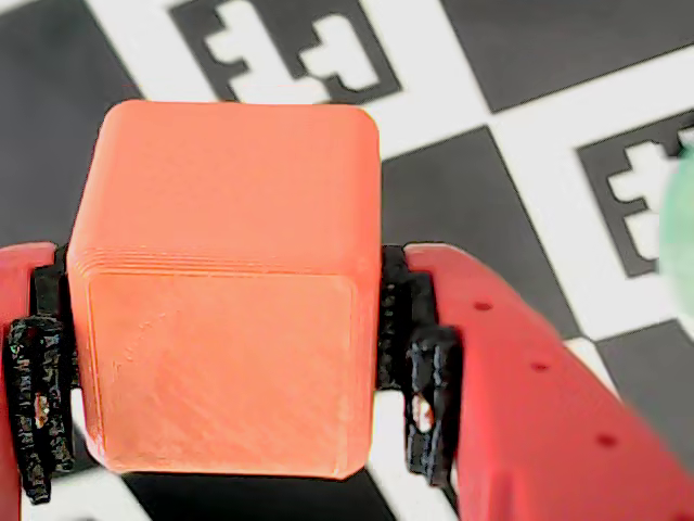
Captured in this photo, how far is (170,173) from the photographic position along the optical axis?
112 mm

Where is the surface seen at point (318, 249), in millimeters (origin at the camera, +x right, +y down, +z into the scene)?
(-8, -1, 105)

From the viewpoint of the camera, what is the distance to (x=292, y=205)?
0.110 meters

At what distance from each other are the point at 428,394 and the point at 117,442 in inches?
2.01

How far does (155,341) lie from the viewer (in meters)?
0.106

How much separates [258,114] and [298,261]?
0.111 feet

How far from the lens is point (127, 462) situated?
113 mm

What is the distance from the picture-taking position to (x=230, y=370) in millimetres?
108

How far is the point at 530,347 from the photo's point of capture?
3.90 inches

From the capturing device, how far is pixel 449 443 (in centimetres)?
10.2

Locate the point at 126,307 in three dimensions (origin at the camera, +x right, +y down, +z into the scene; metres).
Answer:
(-0.036, 0.008, 0.103)

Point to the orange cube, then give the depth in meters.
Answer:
(222, 287), 0.104 meters

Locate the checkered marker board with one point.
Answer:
[564, 142]

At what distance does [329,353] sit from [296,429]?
15mm

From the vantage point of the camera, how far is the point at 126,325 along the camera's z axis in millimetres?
104
